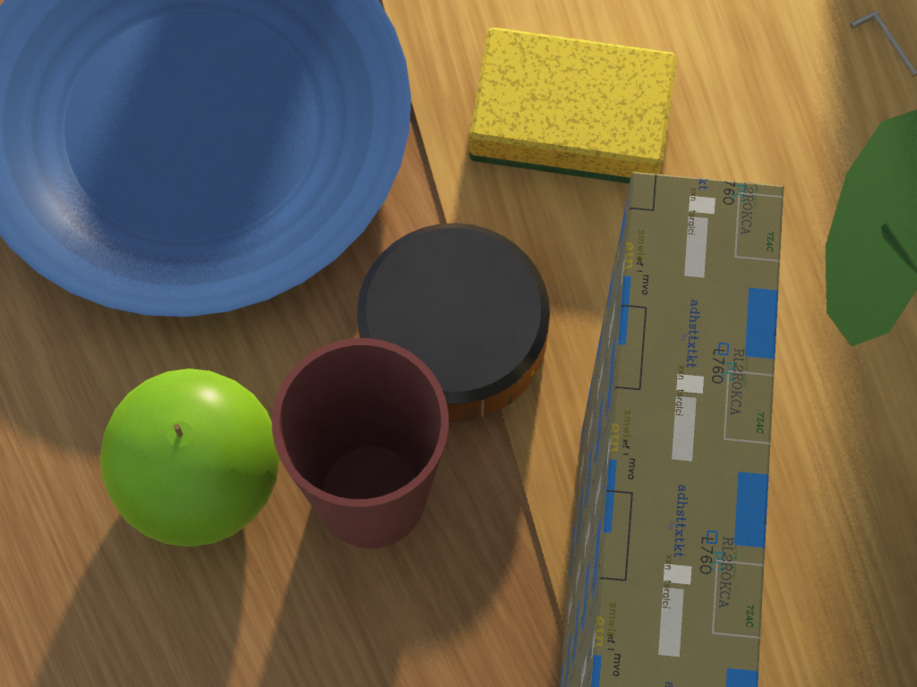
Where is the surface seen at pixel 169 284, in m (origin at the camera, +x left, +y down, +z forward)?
(0.131, -0.027, 0.930)

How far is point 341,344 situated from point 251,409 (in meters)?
0.069

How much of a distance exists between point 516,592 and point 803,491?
0.444 ft

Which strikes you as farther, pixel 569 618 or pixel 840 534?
pixel 840 534

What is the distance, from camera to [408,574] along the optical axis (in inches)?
35.49

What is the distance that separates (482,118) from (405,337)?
0.115 m

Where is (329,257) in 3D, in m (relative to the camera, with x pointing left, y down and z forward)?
(0.058, -0.039, 0.927)

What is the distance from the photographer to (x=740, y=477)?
618mm

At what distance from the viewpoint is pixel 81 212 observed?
3.121ft

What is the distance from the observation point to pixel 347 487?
910 mm

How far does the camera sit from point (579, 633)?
0.719m

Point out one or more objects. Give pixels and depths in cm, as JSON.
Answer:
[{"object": "sponge", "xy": [571, 106], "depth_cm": 94.3}, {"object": "cup", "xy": [362, 437], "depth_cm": 90.7}]

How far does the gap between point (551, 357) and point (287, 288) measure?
12.3 cm

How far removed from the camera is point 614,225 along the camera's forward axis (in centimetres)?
95.4

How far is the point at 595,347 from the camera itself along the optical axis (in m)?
0.934

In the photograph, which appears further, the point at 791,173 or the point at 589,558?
the point at 791,173

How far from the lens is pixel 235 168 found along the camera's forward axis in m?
0.962

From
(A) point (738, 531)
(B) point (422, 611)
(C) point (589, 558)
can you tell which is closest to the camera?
(A) point (738, 531)
